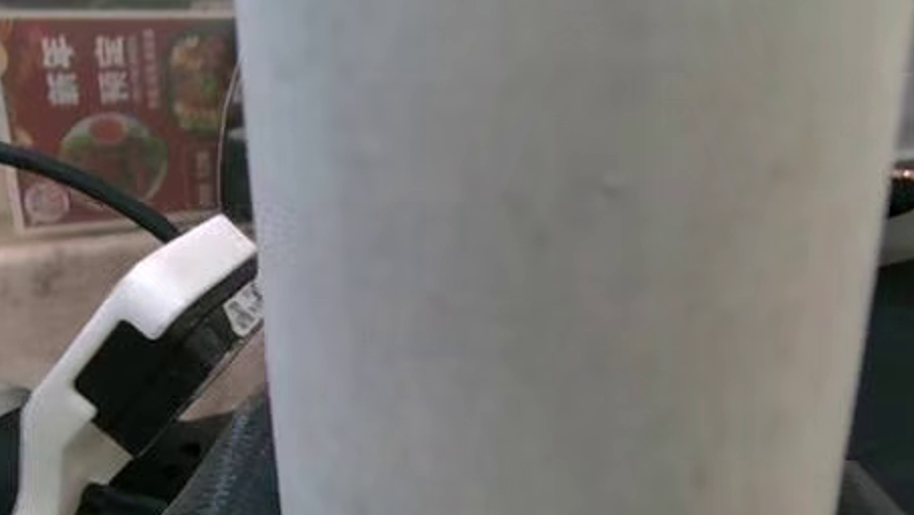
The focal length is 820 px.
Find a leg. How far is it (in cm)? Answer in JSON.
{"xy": [590, 322], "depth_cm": 5.2}
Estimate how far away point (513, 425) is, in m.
0.051
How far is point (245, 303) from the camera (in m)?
0.183
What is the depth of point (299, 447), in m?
0.057
